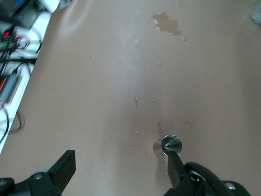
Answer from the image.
depth of the metal cup at 169,145 - 13.8 inches
distance the spot at pixel 147,184 to the metal cup at 169,145 - 6.0 inches
range to the spot at pixel 220,142 - 18.5 inches
closest between the spot at pixel 207,106 and the spot at pixel 147,184 - the spot at pixel 147,184
nearer of the spot at pixel 136,142 and the spot at pixel 64,53 - the spot at pixel 136,142
the spot at pixel 13,50 distance to camera - 21.0 inches
the spot at pixel 170,160 distance to camera - 5.8 inches
